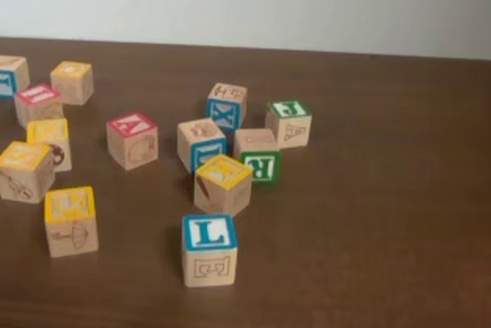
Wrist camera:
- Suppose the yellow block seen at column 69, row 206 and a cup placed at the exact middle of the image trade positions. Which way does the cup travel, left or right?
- left
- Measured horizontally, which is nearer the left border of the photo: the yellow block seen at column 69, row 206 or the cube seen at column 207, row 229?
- the yellow block
